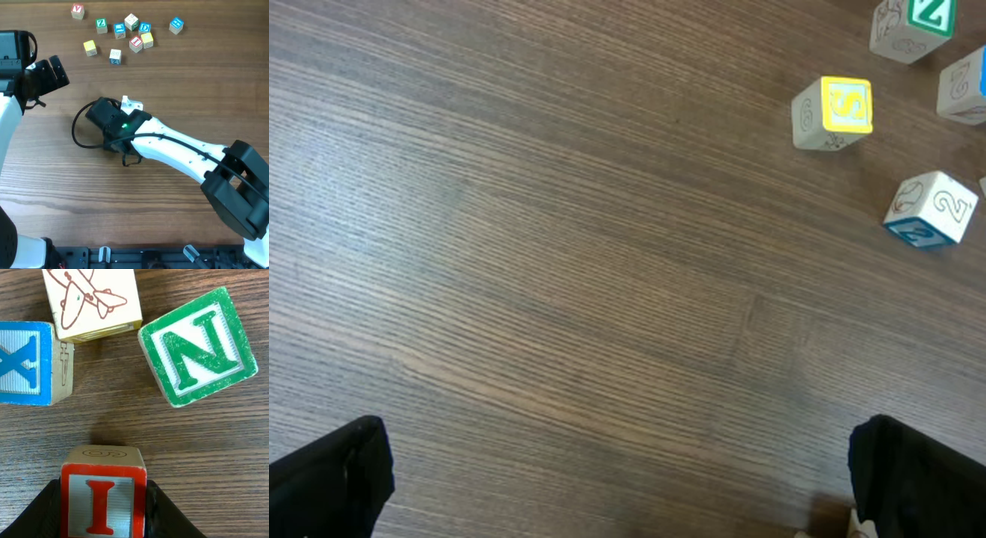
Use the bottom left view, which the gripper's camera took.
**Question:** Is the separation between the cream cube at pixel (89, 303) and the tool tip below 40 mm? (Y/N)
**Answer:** N

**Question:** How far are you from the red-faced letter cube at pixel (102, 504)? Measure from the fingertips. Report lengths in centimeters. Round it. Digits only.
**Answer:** 1

